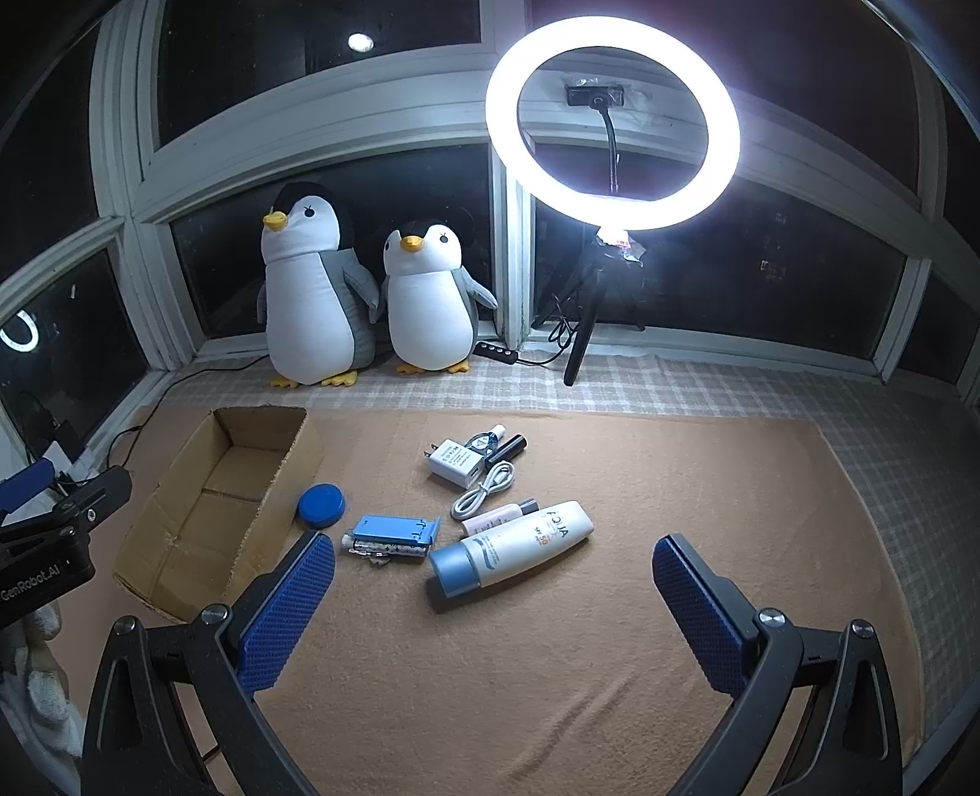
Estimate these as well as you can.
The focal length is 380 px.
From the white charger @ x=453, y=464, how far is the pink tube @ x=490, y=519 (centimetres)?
7.3 centimetres
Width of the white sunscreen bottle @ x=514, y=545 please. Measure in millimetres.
44 millimetres, roughly.
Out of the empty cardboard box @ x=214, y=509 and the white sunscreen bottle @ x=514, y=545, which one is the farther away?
The empty cardboard box is the farther one.
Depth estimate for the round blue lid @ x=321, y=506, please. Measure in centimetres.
Roughly 34.8 centimetres.
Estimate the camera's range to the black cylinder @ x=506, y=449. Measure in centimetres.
About 39.9 centimetres from the camera.
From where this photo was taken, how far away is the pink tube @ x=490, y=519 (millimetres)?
Approximately 328 millimetres.
